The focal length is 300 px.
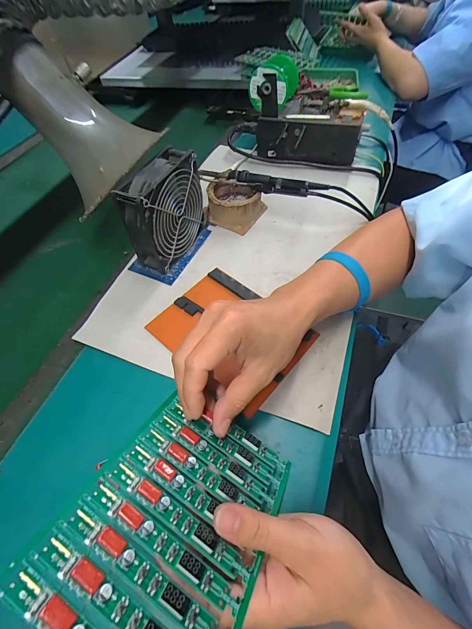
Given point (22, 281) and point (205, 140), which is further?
point (205, 140)

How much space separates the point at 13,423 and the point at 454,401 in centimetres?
44.6

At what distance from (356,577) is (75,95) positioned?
524 millimetres

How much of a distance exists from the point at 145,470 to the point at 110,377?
0.508ft

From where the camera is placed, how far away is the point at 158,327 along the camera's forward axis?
370 mm

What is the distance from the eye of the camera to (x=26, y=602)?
0.141 metres

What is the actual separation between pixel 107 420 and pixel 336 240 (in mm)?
388

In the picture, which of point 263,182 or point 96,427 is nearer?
point 96,427

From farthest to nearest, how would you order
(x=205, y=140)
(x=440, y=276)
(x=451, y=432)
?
(x=205, y=140) > (x=440, y=276) > (x=451, y=432)

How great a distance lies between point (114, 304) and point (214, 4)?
157.5 centimetres

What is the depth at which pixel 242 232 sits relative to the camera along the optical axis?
467 mm

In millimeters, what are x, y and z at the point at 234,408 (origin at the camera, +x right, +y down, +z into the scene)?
(-1, 77, 243)

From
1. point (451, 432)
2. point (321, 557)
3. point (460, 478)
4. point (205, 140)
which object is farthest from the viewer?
point (205, 140)

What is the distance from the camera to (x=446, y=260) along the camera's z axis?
29.8cm

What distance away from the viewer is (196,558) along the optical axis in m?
0.179

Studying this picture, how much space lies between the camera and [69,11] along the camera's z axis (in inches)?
13.99

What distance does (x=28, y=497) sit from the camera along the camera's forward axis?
26.5 centimetres

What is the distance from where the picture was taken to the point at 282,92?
494mm

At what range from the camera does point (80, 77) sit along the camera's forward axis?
367 mm

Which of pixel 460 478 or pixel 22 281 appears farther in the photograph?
pixel 22 281

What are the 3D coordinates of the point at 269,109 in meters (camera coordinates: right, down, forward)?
(0.059, -0.358, 0.515)

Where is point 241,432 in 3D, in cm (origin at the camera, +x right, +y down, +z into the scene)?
(0.5, 10.5, 26.3)

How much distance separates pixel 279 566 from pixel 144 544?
0.088m
